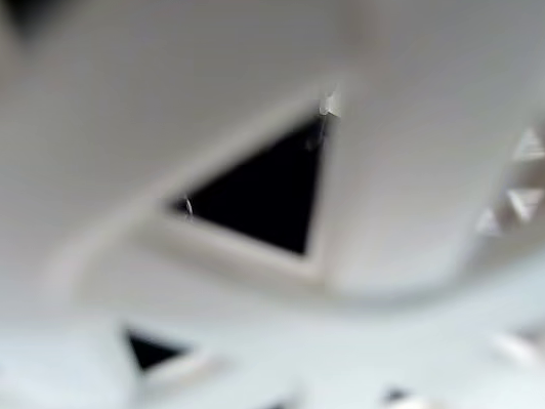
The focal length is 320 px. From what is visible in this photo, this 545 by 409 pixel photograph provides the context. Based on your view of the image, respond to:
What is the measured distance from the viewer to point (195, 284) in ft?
0.208

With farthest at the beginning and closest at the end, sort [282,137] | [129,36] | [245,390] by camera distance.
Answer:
[245,390]
[282,137]
[129,36]

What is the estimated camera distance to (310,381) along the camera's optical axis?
0.080m

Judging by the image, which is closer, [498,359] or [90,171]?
[90,171]

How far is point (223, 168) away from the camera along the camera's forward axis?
54mm

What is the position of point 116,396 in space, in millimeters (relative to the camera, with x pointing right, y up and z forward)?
(-39, -48, 74)

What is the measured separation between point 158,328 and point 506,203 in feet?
0.254

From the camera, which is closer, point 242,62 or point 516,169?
point 242,62

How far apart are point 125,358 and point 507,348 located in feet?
0.247

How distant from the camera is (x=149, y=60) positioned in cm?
3.6

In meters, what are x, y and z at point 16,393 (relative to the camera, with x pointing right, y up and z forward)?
(-0.061, -0.045, 0.069)

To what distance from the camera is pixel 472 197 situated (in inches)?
2.16

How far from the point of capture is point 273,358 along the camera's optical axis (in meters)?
0.076

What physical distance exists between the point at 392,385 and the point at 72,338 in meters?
0.068

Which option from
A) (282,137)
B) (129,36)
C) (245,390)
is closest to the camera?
(129,36)

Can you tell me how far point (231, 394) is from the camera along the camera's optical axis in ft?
0.264

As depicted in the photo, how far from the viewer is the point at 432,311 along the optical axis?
5.6 centimetres

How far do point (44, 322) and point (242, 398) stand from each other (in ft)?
0.171

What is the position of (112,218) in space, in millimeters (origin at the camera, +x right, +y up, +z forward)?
(-21, -2, 40)

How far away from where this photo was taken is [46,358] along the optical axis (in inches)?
2.58

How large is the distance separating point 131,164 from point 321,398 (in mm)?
74

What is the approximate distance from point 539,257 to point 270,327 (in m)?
0.056
